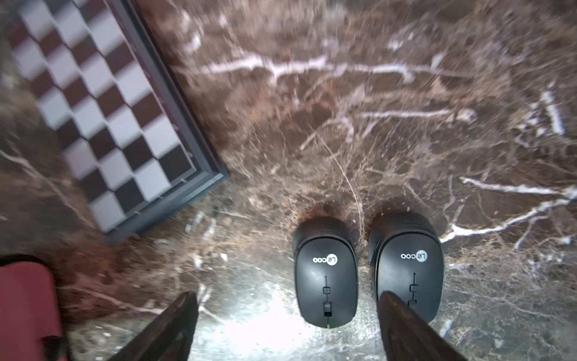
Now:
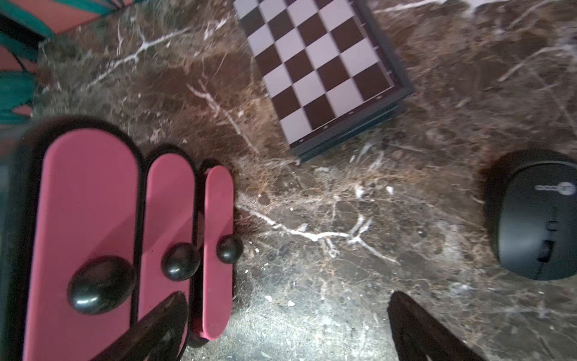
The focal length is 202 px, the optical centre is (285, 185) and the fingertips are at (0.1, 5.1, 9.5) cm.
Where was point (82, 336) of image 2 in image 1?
out of view
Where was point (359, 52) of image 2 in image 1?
[161, 131]
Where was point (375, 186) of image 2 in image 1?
[211, 254]
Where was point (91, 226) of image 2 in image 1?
out of view
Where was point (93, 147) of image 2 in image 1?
out of view
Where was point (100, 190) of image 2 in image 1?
out of view
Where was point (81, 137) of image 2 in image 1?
out of view
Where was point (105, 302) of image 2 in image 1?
out of view
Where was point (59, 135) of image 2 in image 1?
out of view
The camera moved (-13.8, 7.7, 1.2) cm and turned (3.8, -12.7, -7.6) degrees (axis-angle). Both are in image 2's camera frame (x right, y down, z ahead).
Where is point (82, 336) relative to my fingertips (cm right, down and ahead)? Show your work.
Match in image 1: out of view, so can't triangulate
Depth ≈ 11.9 cm
Right of the camera ≈ -12.0 cm
Down from the camera ≈ 8.3 cm
Offset = (right, down, depth) − fingertips = (-12.0, 8.3, 11.9) − (0.1, 5.1, 9.5) = (-12.1, 3.2, 2.4) cm
Is that point where the fingertips would close? no
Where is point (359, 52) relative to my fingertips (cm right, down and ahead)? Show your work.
Match in image 1: (161, 131)
Lens distortion: small
Without the rotation = (161, 131) rotated by (-3.8, 12.7, 7.6) degrees = (224, 138)
Disparity in x = 224 − 359 = -135 px
Pixels from centre = 224 − 285 = -61 px
Depth = (focal length × move right − pixels from centre × move ahead) ÷ disparity = (202 × (-13.8) − (-61) × 1.2) ÷ (-135) = (-2787.6 − (-73.2)) ÷ (-135) = -2714.4 ÷ (-135) = 20.1 cm
Right of the camera ≈ 7.4 cm
Down from the camera ≈ -12.4 cm
Offset = (right, down, depth) − fingertips = (7.4, -12.4, 20.1) − (0.1, 5.1, 9.5) = (7.3, -17.5, 10.6) cm
Is that point where the fingertips would close? no
